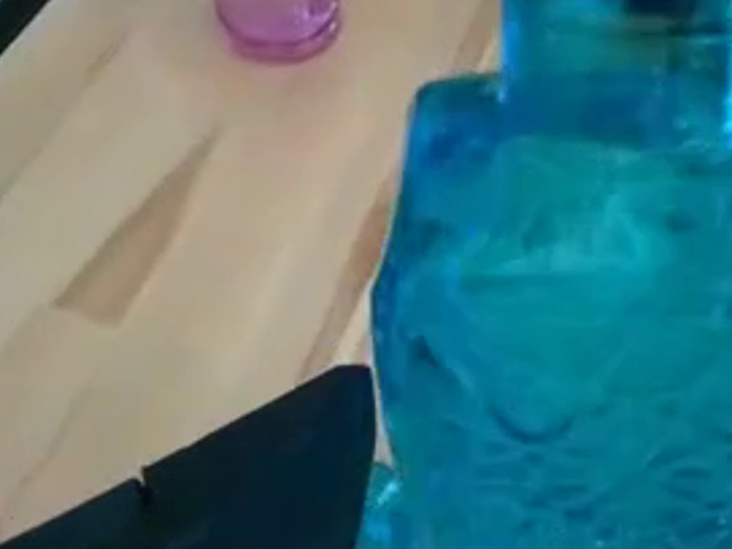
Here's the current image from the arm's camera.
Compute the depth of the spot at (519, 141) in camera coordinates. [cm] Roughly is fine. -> Looks like 9 centimetres.
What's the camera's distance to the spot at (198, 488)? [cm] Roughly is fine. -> That's 8 centimetres.
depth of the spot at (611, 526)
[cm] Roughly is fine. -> Approximately 10 centimetres.
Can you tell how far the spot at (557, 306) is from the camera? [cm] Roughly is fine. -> Somewhere near 9 centimetres.
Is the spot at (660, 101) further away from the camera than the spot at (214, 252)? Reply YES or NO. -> NO
